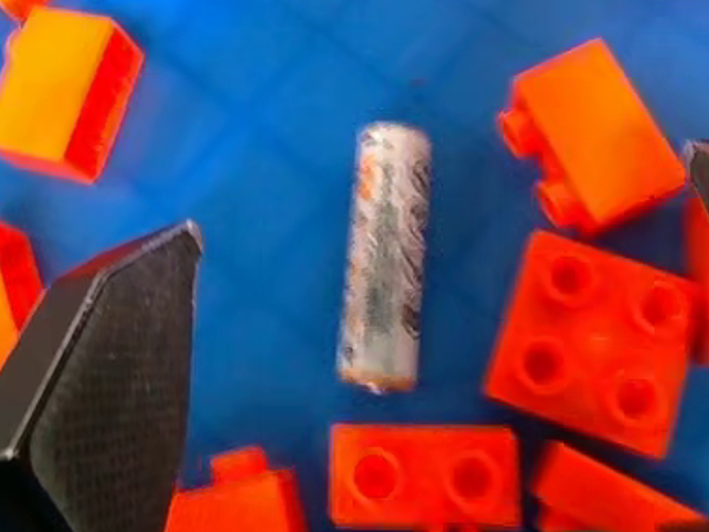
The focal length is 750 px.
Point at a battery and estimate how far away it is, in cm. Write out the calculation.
Position in the image: (389, 216)
Edge pixels: (375, 389), (395, 124)
Apparent span = √((395 − 375)² + (389 − 124)²) = 266 px
True span ≈ 4.8 cm
Distance = focal length × true span / apparent span = 750 × 4.8 / 266 = 13.5 cm
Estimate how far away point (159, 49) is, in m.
0.160
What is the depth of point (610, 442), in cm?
12.5
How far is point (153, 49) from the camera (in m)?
0.160
